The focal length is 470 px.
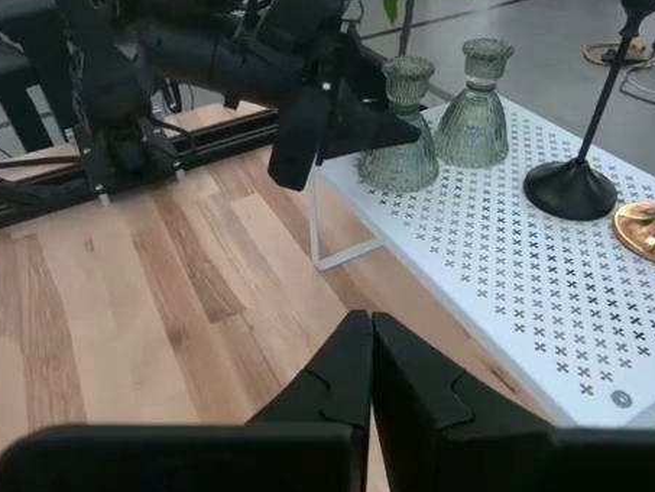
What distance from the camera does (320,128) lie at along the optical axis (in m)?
0.274

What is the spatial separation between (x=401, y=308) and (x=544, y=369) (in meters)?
0.239

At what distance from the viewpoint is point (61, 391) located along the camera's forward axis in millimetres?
436

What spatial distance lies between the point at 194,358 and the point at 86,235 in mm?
259

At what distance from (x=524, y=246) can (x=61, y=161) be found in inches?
26.55

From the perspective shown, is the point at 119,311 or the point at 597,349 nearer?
the point at 597,349

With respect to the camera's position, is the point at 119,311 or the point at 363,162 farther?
the point at 119,311

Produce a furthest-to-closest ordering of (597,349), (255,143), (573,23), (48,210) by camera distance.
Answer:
(573,23) → (255,143) → (48,210) → (597,349)

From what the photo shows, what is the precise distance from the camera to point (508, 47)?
372 mm

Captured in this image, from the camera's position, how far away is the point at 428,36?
11.206ft

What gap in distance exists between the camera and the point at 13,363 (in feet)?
1.513

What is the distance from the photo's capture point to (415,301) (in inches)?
19.79

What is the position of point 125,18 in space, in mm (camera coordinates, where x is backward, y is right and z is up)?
(-325, -140, 157)

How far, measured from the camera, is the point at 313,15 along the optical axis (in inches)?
11.79

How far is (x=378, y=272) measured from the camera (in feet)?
1.757

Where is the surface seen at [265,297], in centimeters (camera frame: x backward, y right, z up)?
(-51.5, -6.8, -5.6)

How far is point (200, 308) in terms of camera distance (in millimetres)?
506

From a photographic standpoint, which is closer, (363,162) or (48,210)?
(363,162)

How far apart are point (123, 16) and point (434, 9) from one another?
4.088 meters

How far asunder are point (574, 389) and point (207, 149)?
0.601 metres

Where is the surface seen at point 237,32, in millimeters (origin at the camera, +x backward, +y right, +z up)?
(-303, -58, 137)

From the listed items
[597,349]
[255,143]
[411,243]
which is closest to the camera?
[597,349]

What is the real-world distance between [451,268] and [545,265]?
64 millimetres
